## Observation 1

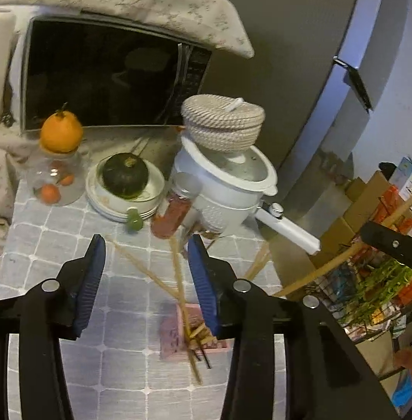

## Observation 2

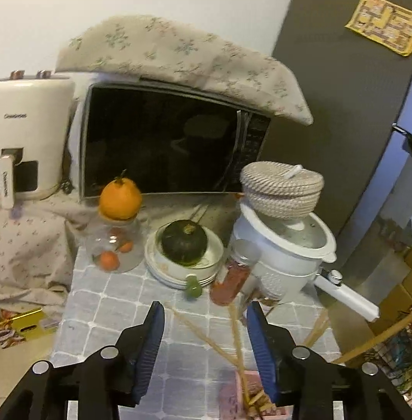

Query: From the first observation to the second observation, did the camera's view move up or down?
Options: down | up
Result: up
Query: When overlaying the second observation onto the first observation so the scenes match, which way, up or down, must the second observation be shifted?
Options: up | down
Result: up
